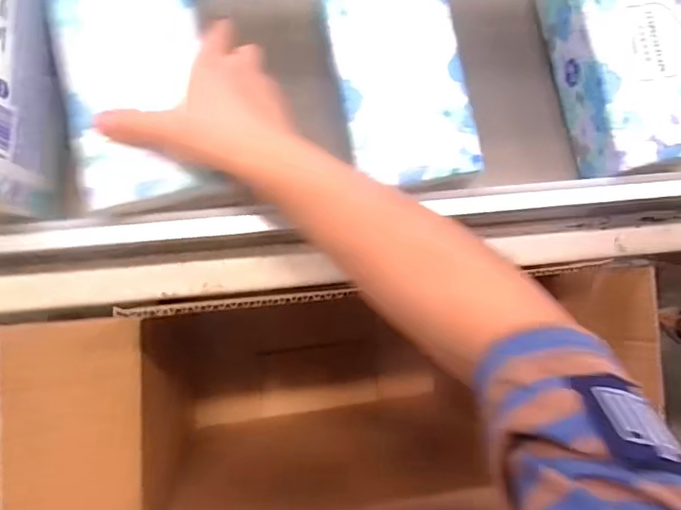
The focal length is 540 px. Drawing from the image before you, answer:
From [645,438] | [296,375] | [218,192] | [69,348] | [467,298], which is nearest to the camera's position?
[645,438]

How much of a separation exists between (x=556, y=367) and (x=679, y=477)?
2.40 inches

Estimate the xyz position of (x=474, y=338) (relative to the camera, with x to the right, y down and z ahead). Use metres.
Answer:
(0.072, 0.045, 0.288)

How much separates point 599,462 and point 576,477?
0.038 ft

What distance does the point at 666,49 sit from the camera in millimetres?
375

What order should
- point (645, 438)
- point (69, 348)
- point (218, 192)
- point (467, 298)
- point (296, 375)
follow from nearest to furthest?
point (645, 438) → point (467, 298) → point (218, 192) → point (69, 348) → point (296, 375)

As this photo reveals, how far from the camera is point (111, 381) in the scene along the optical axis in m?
0.42

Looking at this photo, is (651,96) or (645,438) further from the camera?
(651,96)

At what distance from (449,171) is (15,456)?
1.163 ft

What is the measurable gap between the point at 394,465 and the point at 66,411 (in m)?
0.33

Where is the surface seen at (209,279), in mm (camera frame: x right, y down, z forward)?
(-101, 19, 423)

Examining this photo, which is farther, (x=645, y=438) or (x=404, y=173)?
(x=404, y=173)

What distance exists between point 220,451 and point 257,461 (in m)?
0.05

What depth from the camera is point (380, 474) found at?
0.55 meters

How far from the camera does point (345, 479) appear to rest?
0.54 m

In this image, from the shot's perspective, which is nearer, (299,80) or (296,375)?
(299,80)

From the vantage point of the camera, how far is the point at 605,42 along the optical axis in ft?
1.24

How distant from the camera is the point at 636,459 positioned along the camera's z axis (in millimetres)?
210

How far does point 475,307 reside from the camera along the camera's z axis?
289 millimetres

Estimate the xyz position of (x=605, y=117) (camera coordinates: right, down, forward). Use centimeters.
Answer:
(19.1, -9.9, 38.2)

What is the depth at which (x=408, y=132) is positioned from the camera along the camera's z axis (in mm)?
367

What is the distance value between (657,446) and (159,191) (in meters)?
0.30

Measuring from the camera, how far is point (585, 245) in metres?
0.45
